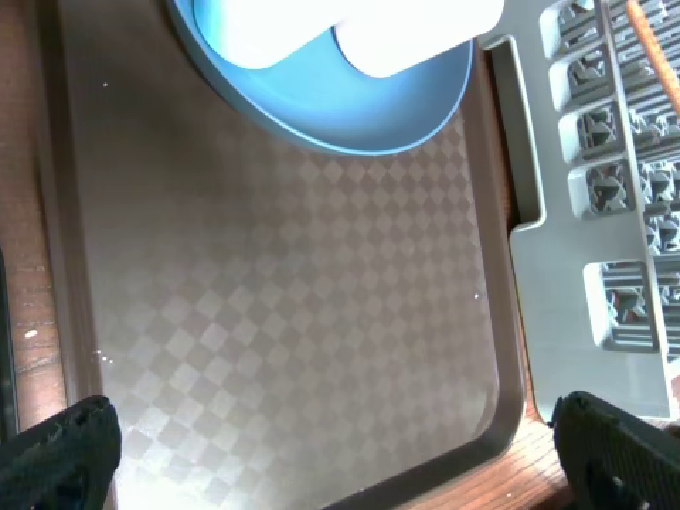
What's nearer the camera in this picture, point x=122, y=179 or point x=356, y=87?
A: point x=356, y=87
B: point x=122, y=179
B: point x=122, y=179
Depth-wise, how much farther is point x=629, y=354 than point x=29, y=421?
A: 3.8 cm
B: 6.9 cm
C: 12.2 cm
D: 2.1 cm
C: 12.2 cm
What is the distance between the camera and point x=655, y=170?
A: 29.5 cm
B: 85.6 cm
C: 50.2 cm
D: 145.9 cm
C: 50.2 cm
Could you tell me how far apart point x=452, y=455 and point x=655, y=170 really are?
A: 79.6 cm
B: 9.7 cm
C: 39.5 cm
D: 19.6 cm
C: 39.5 cm
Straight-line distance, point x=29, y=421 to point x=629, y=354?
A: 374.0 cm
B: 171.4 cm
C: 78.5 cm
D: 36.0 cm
D: 36.0 cm
